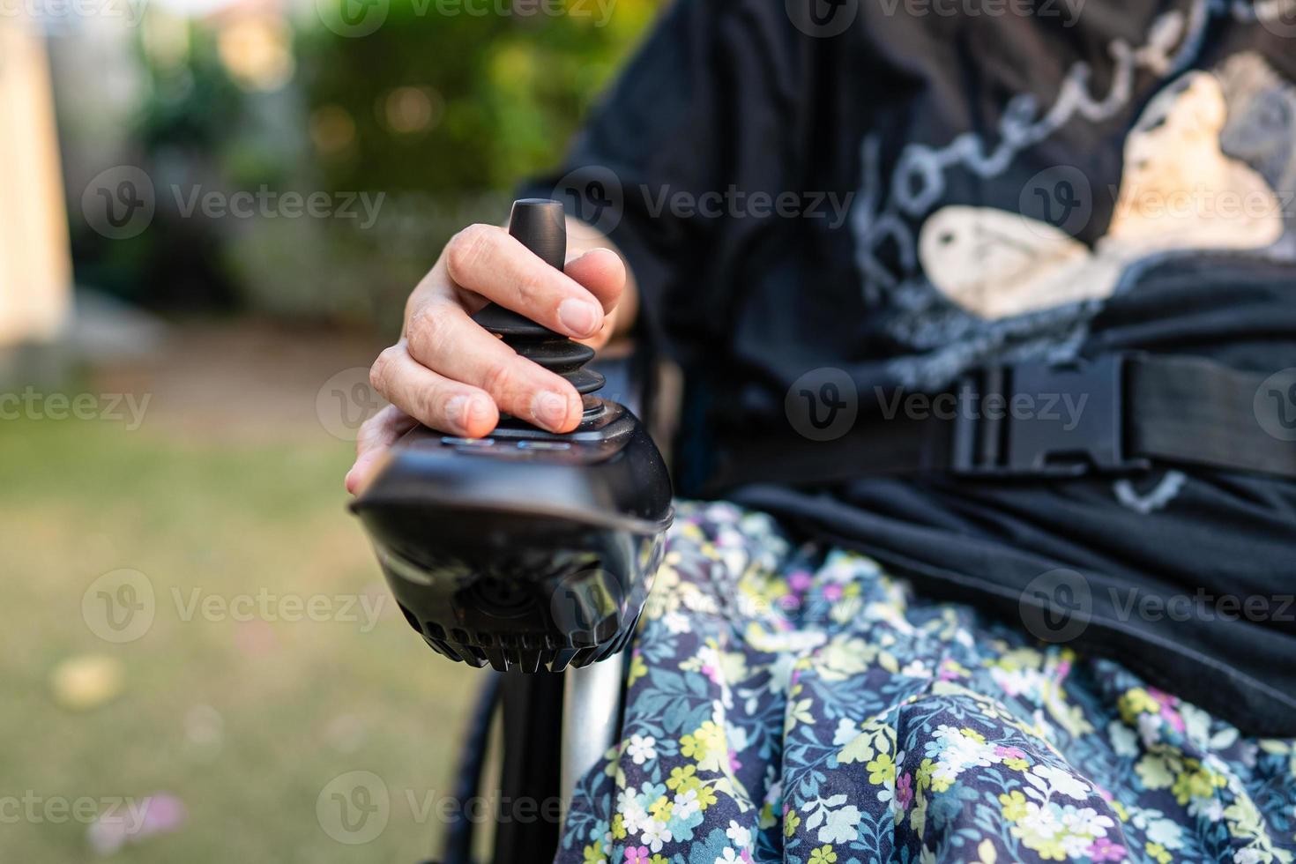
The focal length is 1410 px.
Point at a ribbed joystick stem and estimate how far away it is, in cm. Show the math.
Position in the image: (530, 333)
Endpoints: (523, 198), (584, 421)
Span in pixels = sqrt((584 - 523)**2 + (421 - 198)**2) = 231 px
Real span ~ 6.7 cm
Depth = focal length * real span / span in pixels = 1410 * 6.7 / 231 = 40.9 cm
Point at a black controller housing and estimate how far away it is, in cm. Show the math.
Position in the image: (523, 516)
Endpoints: (499, 667), (557, 204)
Span in pixels = sqrt((557 - 499)**2 + (667 - 204)**2) = 467 px
Real span ~ 11.9 cm
Depth = focal length * real span / span in pixels = 1410 * 11.9 / 467 = 35.9 cm
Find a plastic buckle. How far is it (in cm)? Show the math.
Position in the image: (1044, 421)
Endpoints: (956, 427), (1124, 416)
Span in pixels = sqrt((1124 - 956)**2 + (427 - 416)**2) = 168 px
Real span ~ 5.9 cm
Depth = focal length * real span / span in pixels = 1410 * 5.9 / 168 = 49.5 cm
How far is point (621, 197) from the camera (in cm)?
57.1
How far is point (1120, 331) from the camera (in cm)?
51.1
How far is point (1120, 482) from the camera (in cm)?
48.8
